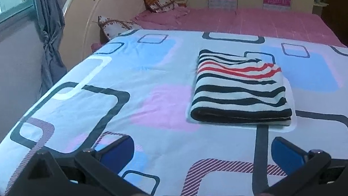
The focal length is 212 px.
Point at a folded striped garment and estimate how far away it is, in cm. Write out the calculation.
Location: (241, 91)
Endpoints: (194, 84), (289, 100)
Span in the image = sqrt((289 - 194)**2 + (100 - 84)**2) = 96 px
True span ~ 20.9 cm
Depth = focal length * true span / span in the image = 212 * 20.9 / 96 = 46.2 cm
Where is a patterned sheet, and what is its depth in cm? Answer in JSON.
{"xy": [80, 111], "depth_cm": 44.2}
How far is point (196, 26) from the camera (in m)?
1.763
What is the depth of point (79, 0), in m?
1.046
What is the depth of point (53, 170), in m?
0.066
